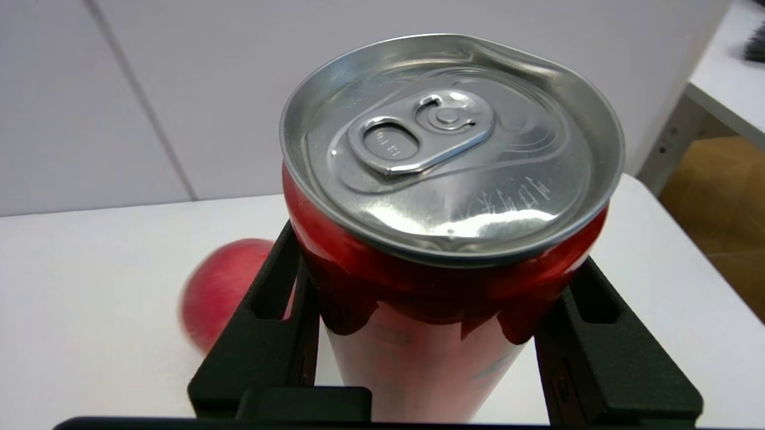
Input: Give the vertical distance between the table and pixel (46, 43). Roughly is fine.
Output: Its height is 15 cm.
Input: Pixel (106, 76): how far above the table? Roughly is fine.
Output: Its height is 13 cm.
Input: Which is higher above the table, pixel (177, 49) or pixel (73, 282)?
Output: It's pixel (177, 49).
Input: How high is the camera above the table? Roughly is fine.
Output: The camera is at 24 cm.
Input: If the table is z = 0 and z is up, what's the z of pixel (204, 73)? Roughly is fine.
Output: Its height is 13 cm.
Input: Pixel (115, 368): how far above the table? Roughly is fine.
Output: It's 0 cm up.
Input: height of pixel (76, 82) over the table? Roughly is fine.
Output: It's 13 cm up.
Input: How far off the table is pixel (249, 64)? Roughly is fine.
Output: It's 13 cm up.
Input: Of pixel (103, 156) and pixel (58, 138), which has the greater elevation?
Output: Pixel (58, 138) is higher.
